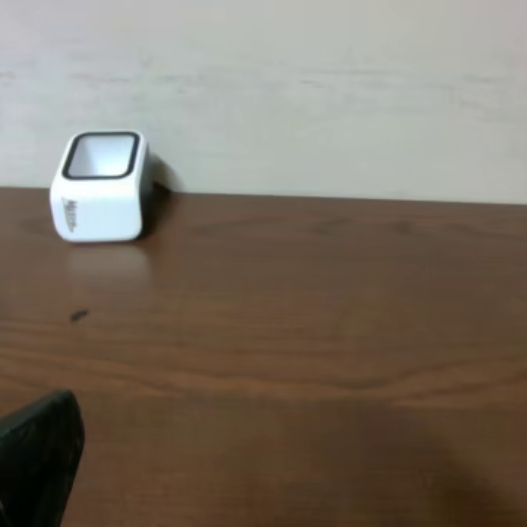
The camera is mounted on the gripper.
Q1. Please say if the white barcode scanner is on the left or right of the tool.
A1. Left.

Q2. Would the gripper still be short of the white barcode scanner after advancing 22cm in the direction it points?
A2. Yep.

